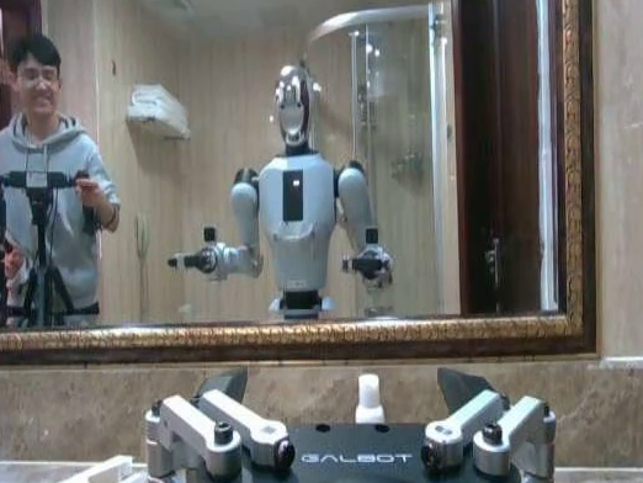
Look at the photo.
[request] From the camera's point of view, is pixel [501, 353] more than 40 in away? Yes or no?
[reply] No
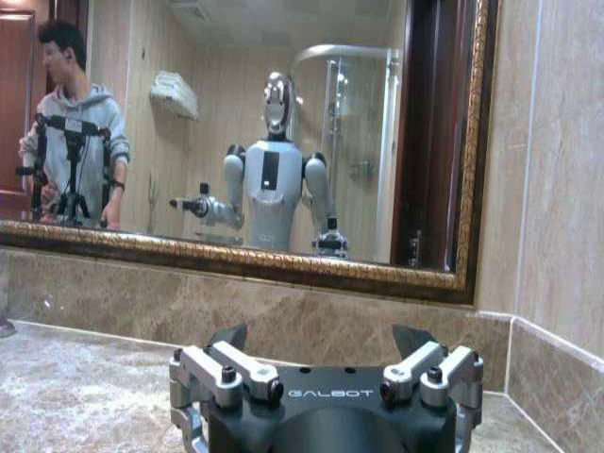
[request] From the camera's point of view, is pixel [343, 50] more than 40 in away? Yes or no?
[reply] Yes
